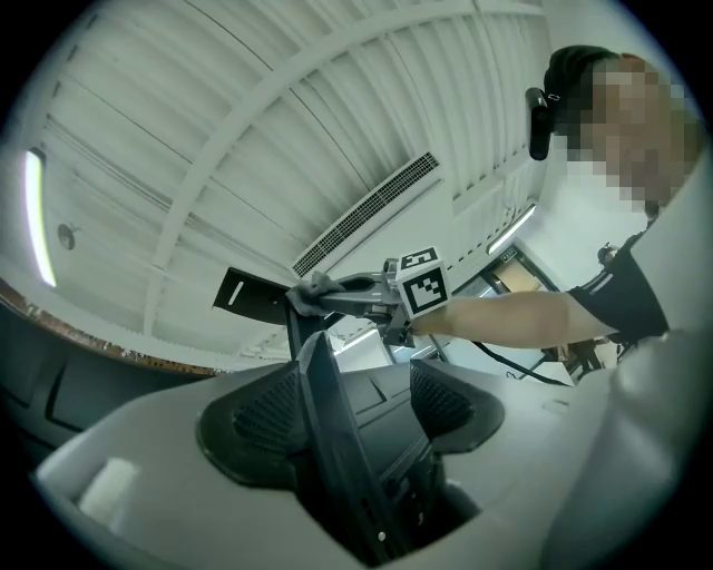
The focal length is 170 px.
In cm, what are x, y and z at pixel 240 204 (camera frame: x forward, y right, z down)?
(100.7, -83.1, -55.8)

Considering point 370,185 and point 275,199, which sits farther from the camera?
point 370,185

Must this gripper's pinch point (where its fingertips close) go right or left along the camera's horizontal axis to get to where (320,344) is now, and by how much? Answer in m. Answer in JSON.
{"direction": "left", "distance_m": 0.060}

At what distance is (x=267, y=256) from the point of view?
1.417 metres

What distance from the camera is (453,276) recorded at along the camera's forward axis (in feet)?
10.013

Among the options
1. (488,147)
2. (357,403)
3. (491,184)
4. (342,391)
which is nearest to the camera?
(342,391)

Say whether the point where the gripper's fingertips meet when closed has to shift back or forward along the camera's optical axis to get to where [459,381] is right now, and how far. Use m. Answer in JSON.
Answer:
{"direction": "back", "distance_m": 0.056}

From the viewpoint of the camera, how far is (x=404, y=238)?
4.899 feet

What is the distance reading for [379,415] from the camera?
1.107ft

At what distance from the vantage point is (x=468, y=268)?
2.949 m

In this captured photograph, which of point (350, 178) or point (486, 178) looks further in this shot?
point (486, 178)

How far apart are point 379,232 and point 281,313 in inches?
45.62

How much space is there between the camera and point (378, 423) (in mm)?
315

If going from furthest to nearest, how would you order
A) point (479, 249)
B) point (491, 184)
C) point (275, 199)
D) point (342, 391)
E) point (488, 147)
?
point (479, 249) > point (491, 184) > point (488, 147) > point (275, 199) > point (342, 391)

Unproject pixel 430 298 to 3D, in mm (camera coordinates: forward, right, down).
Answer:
(210, 98, 22)

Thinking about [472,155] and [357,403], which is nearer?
[357,403]

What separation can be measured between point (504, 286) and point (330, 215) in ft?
11.818

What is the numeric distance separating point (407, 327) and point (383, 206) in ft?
3.545

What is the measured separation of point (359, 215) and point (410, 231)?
21.20 inches

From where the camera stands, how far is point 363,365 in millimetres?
3598

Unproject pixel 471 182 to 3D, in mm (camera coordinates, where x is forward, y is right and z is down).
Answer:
(1607, 1386, -1198)

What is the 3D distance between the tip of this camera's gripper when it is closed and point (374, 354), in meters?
3.839

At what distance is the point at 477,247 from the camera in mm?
2907

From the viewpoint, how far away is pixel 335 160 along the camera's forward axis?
41.34 inches

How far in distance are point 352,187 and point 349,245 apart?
1.563ft

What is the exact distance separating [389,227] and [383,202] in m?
0.245

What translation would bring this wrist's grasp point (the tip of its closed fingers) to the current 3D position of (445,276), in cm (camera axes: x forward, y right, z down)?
(8.8, 10.5, -6.0)
